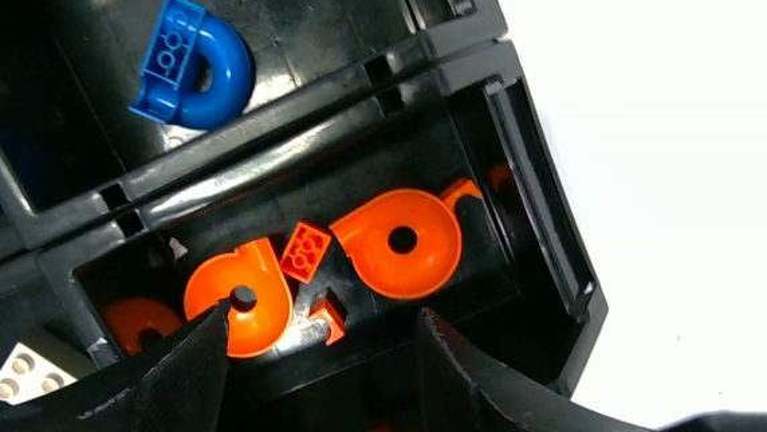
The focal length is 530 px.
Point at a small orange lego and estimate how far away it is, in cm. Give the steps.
Pixel: (309, 243)
Edges: (292, 277), (317, 226)
Size in the image = √((317 − 292)² + (277 − 226)²) = 57 px
Physical size ≈ 2.6 cm
Distance = focal length × physical size ÷ size in the image = 530 × 2.6 ÷ 57 = 24.2 cm
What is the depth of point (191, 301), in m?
0.23
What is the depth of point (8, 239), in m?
0.17
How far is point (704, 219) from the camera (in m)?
0.24
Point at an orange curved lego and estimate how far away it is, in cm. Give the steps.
Pixel: (258, 324)
Edges: (218, 256), (259, 353)
Size in the image = √((259 − 218)² + (353 − 256)²) = 105 px
Physical size ≈ 4.7 cm
Distance = focal length × physical size ÷ size in the image = 530 × 4.7 ÷ 105 = 23.7 cm
